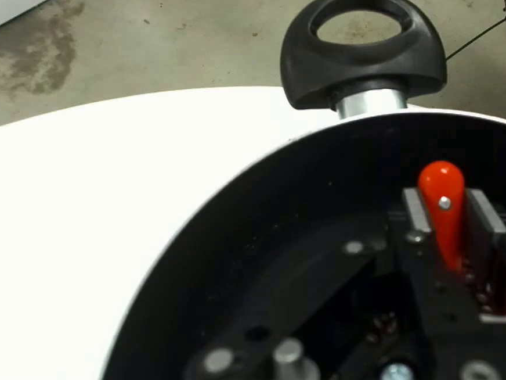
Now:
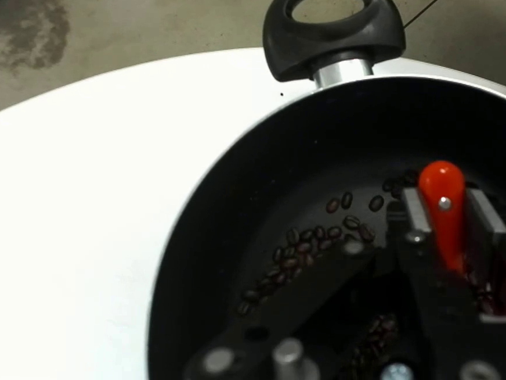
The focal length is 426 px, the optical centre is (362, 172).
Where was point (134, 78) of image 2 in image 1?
[125, 110]
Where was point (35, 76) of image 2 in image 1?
[33, 101]
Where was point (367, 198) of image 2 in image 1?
hidden
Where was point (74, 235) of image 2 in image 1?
[26, 293]
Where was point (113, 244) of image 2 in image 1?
[71, 308]
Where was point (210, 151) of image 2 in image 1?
[202, 200]
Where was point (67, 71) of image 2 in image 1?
[66, 98]
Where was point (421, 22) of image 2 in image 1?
hidden
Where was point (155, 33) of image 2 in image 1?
[161, 66]
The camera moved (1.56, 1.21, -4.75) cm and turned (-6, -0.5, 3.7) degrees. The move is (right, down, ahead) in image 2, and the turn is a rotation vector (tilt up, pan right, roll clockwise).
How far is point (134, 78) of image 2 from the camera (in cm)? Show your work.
Match in image 1: (125, 110)
Lens distortion: small
Without the rotation = (125, 110) rotated by (6, 0.5, -3.7) degrees = (120, 80)
Parallax in x = 120 - 134 = -14 px
Pixels from centre = 120 - 362 = -242 px
Depth = (focal length * move right - pixels from centre * move ahead) / parallax = (426 * 1.56 - (-242) * (-4.75)) / (-14) = (664.56 - 1149.5) / (-14) = -484.94 / (-14) = 34.6 cm
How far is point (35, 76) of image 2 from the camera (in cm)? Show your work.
Match in image 1: (33, 101)
Lens distortion: small
Without the rotation = (33, 101) rotated by (6, 0.5, -3.7) degrees = (27, 77)
Parallax in x = 27 - 35 = -8 px, too small to triangulate
Depth by eye: about 115.4 cm
